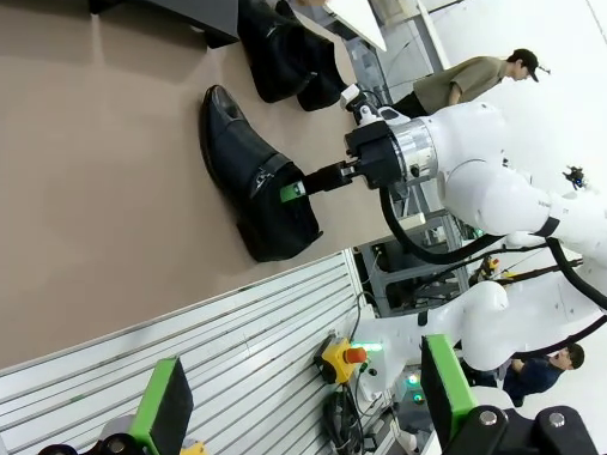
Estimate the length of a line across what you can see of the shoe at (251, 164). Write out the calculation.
Actual size ≈ 26.9 cm
Opposite edges: (212, 86), (297, 254)
Size in pixels = sqrt((297 - 212)^2 + (254 - 86)^2) = 188 px
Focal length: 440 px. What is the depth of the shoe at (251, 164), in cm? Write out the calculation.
Distance = focal length * actual size / size in pixels = 440 * 26.9 / 188 = 63.0 cm
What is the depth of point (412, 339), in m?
0.98
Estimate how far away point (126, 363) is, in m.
0.56
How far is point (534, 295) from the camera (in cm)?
80.7
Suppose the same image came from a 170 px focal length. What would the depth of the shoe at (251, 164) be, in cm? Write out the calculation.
Distance = focal length * actual size / size in pixels = 170 * 26.9 / 188 = 24.3 cm
